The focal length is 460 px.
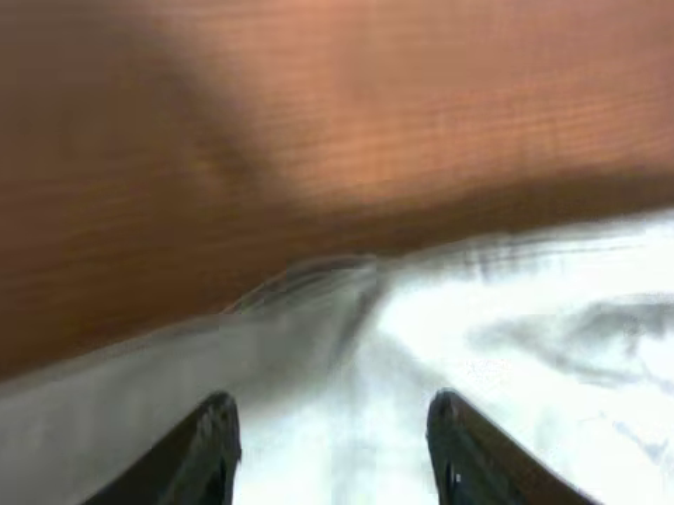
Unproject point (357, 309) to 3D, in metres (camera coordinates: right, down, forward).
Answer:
(0.007, 0.020, 0.165)

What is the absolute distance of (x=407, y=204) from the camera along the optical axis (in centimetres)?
18.0

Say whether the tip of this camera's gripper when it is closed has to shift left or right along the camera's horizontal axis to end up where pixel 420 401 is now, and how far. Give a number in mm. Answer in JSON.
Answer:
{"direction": "right", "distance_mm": 33}

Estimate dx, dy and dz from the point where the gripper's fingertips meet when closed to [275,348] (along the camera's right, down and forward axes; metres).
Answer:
(-0.019, -0.002, 0.057)

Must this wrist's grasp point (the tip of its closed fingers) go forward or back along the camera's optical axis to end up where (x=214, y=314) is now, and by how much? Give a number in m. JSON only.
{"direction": "forward", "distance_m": 0.051}

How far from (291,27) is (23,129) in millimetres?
92

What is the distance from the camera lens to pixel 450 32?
0.192 metres

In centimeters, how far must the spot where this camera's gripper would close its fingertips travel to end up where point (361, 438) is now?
7.6

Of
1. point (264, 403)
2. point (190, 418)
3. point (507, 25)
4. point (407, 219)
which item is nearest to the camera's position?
point (190, 418)

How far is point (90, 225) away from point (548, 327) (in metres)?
0.188

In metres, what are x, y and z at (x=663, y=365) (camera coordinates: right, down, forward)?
(0.171, 0.059, 0.237)

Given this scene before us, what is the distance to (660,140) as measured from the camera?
9.95 inches

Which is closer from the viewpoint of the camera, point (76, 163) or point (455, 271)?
point (76, 163)

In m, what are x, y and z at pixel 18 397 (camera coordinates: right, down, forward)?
(-0.086, 0.039, 0.122)

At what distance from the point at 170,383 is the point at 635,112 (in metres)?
0.263

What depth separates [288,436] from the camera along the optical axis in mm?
152

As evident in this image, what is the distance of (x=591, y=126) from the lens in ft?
0.749

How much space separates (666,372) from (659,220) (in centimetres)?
8.1

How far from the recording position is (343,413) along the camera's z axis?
161mm

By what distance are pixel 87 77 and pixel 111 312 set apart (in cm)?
7.0

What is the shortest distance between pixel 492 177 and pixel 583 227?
6.0 centimetres

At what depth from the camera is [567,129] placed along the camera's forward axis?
221 millimetres

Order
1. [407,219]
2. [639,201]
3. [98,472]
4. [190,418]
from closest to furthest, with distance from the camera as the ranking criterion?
[190,418] → [98,472] → [407,219] → [639,201]

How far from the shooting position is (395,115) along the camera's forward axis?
0.587ft

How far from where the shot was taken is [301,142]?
16.2 centimetres

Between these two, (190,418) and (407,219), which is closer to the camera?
(190,418)

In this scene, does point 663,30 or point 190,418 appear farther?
point 663,30
